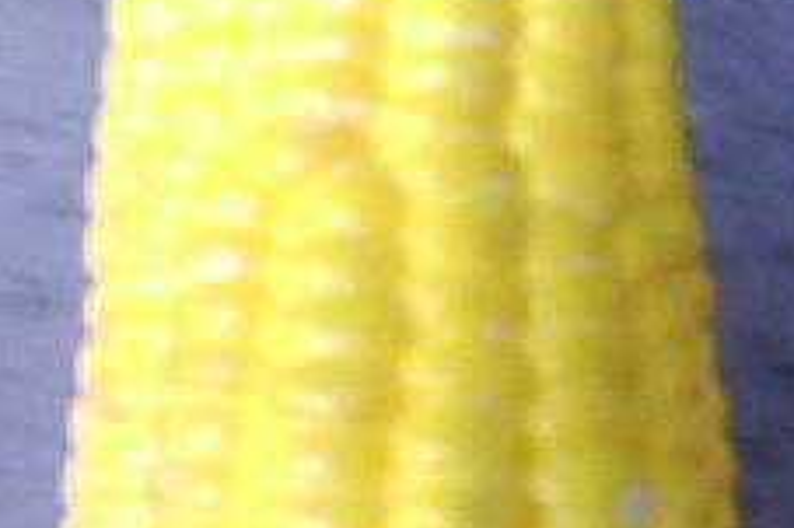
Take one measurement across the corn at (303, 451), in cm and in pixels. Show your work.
Physical size ≈ 4.3 cm
Opposite edges: (72, 454), (730, 448)
Size in the image = sqrt((730 - 72)^2 + (454 - 448)^2) = 658 px
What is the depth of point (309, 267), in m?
0.102
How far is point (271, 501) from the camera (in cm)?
9.9
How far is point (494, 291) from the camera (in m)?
0.101
